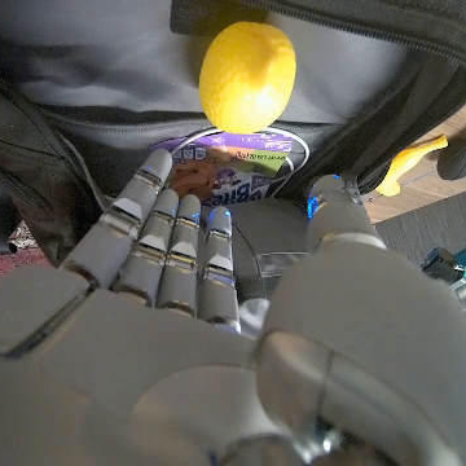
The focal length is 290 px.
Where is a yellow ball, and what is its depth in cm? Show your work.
Pixel: (249, 64)
Edge pixels: (202, 69), (291, 87)
Size in the image = √((291 - 202)² + (87 - 69)²) = 91 px
Actual size ≈ 5.4 cm
Depth = focal length · actual size / size in the image = 290 · 5.4 / 91 = 17.2 cm
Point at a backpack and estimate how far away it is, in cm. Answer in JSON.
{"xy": [65, 73], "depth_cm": 19.2}
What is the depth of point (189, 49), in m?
0.194
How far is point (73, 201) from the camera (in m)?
0.235
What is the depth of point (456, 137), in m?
0.445
